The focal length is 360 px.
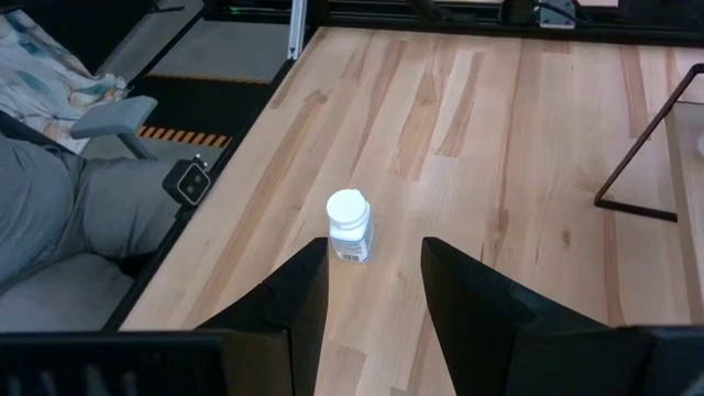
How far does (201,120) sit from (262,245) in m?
1.83

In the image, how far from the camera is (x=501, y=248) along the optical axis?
0.39m

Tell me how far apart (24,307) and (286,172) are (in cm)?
52.4

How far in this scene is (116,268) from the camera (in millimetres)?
722

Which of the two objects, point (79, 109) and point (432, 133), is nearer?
point (432, 133)

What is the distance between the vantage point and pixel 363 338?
359 mm

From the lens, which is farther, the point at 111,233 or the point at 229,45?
the point at 229,45

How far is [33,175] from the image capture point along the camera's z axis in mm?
657

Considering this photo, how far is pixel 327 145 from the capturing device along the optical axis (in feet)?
1.71

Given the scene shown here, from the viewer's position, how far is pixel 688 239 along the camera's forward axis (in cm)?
22.6

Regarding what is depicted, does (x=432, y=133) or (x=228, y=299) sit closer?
(x=228, y=299)

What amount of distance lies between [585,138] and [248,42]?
246.1cm

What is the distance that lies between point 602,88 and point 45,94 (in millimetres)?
2630

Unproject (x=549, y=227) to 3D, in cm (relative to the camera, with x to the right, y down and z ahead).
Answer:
(22.4, 3.4, 39.8)

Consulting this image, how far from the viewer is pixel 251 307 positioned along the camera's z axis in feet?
0.21

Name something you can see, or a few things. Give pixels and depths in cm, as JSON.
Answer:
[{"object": "white bottle", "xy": [349, 224], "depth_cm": 34.7}]

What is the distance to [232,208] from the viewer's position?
47.9 centimetres

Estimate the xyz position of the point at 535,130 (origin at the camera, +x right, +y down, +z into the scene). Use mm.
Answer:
(250, -89, 480)
